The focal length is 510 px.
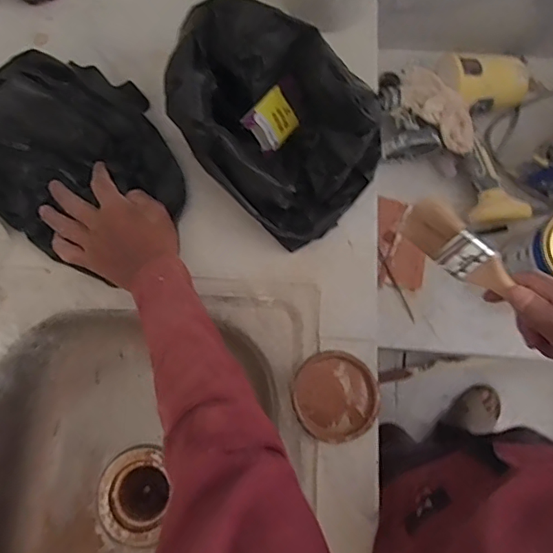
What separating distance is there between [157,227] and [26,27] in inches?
13.54

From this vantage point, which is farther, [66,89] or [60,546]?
[60,546]

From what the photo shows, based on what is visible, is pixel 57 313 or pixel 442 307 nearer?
pixel 57 313

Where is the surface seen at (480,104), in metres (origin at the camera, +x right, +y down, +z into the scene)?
(0.313, -0.266, 0.766)

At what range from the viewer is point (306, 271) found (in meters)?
0.58

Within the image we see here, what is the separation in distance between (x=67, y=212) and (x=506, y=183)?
64.5 centimetres

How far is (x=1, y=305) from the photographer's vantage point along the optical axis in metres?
0.57

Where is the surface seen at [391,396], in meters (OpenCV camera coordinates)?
(0.300, 0.309, 1.385)

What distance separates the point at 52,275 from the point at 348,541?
1.367ft

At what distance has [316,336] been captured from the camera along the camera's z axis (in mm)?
572

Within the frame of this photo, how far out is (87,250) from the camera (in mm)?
545

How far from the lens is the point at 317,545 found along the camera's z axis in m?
0.37

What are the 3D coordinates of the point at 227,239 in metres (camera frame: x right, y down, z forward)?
(-0.057, -0.044, 0.575)

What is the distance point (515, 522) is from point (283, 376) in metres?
0.28

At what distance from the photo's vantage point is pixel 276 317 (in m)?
0.58

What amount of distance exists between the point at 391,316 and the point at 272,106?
0.37 metres

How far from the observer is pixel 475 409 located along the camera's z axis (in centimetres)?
139.3

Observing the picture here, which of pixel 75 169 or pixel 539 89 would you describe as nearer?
pixel 75 169

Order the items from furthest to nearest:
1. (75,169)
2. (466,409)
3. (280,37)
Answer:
(466,409) → (75,169) → (280,37)

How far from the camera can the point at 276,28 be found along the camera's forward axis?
51.2cm

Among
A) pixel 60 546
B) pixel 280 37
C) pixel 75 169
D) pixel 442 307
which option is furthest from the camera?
pixel 442 307

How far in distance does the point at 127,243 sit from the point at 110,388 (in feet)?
0.83

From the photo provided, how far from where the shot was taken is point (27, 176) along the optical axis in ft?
1.87
